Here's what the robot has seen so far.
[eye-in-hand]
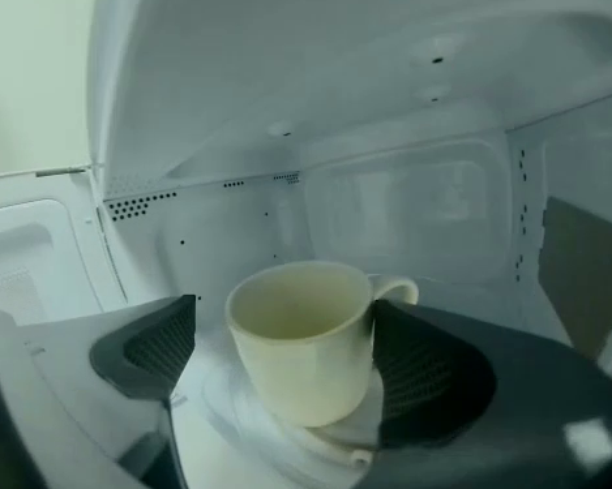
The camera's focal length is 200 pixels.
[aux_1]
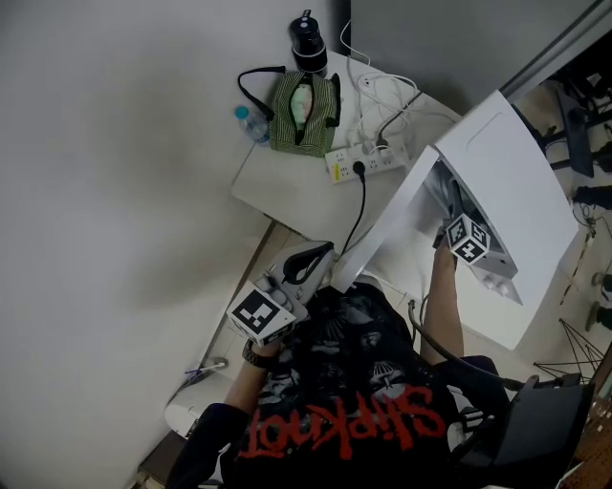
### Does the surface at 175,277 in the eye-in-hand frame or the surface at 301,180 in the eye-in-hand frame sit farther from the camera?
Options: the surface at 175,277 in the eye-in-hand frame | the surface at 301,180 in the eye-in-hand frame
the surface at 301,180 in the eye-in-hand frame

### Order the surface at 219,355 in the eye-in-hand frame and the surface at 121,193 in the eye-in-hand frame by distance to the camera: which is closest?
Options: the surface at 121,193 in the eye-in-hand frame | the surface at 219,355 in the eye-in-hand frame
the surface at 121,193 in the eye-in-hand frame

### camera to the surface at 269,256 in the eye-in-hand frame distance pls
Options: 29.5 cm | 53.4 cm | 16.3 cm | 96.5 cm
29.5 cm

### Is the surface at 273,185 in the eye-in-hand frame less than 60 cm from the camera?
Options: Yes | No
Yes

